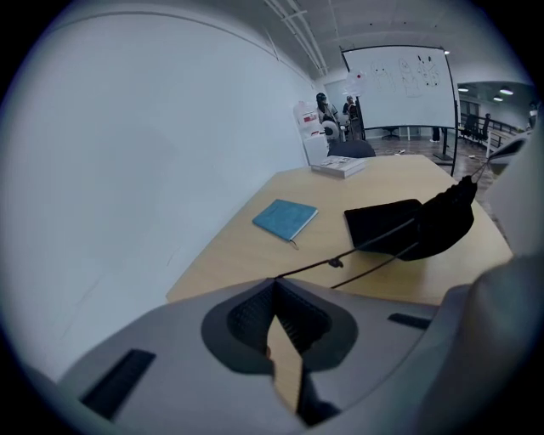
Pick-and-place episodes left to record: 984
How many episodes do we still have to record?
There are 984 episodes left to record.
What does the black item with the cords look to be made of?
It looks like soft black fabric.
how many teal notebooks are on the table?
Just one.
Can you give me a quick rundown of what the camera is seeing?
A grey gripper is reaching over a light wood-coloured table next to a plain white wall. On the table are a teal notebook, a black fabric item with cords that lead towards the gripper, and a white box-like item near the far end. An office or lab space is behind it, with a whiteboard on a stand.
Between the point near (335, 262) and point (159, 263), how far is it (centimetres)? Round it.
53 centimetres.
